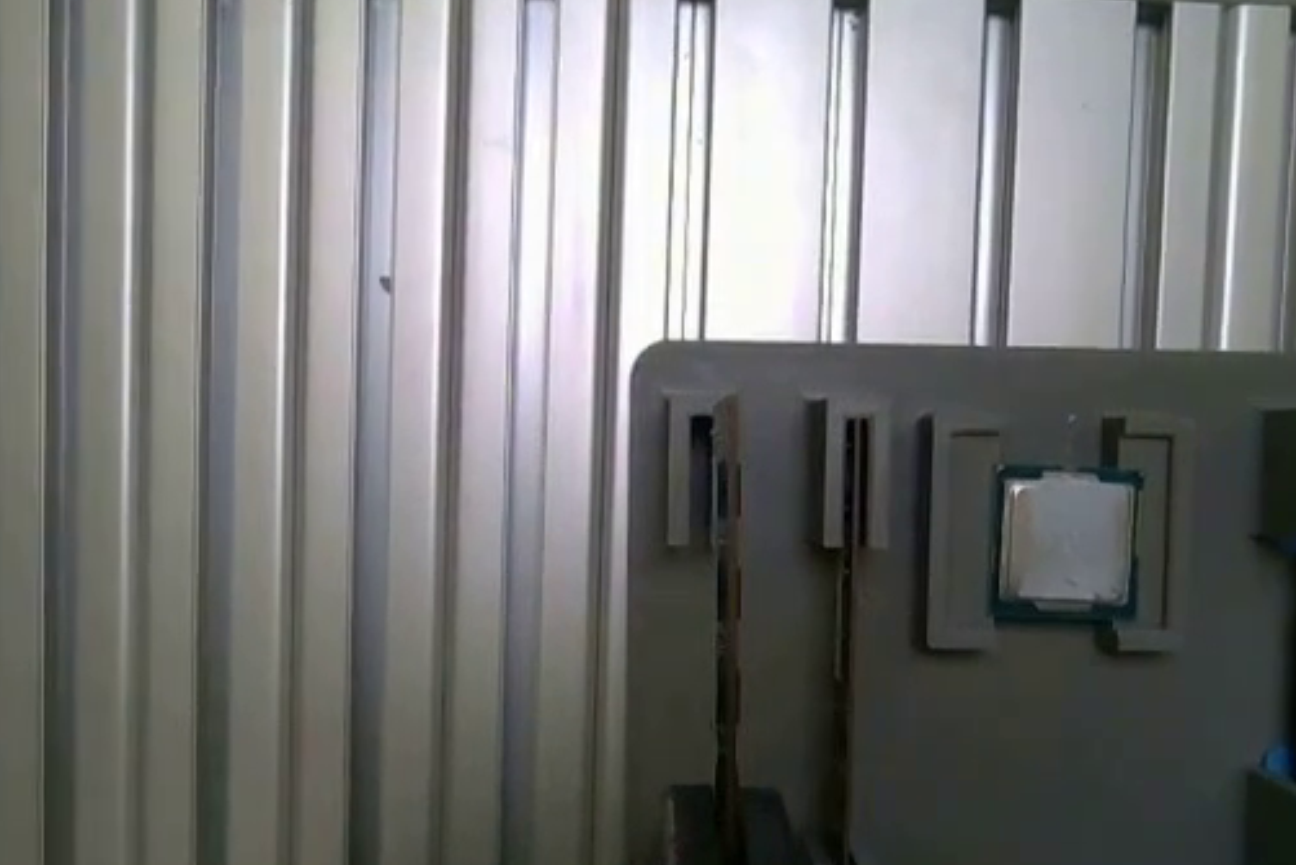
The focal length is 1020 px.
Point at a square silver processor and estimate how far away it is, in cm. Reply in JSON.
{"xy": [1070, 522], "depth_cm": 24.2}
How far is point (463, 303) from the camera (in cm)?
25.9
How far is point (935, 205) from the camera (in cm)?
25.8
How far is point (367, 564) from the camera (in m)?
0.26
